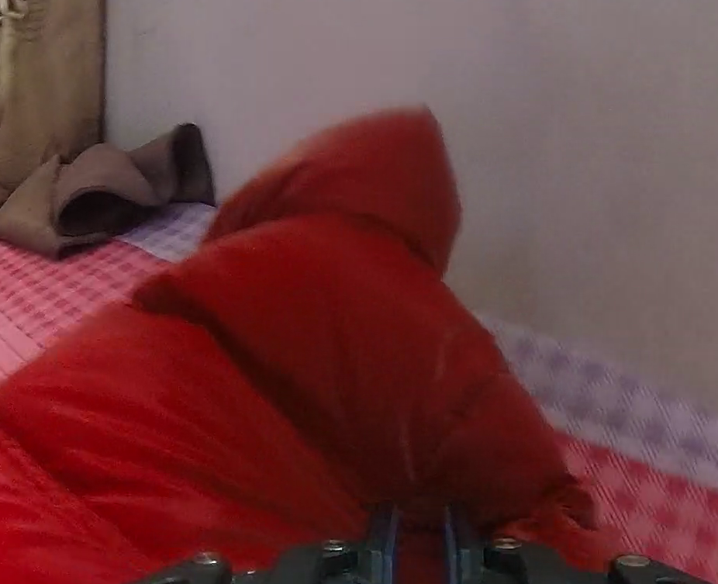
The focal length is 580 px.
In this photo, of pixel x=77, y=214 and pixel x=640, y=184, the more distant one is pixel x=77, y=214.
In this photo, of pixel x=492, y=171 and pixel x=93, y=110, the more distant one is pixel x=93, y=110.
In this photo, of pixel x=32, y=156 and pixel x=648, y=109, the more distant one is pixel x=32, y=156.
